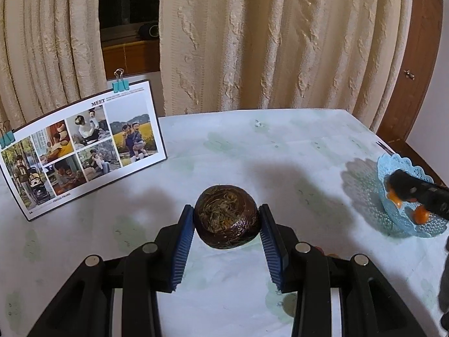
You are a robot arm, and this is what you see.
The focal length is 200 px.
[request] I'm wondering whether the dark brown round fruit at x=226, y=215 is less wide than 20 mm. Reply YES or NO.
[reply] NO
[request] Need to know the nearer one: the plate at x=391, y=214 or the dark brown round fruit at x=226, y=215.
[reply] the dark brown round fruit
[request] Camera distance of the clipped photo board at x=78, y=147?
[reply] 0.241 m
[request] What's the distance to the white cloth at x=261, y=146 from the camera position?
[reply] 0.395 m
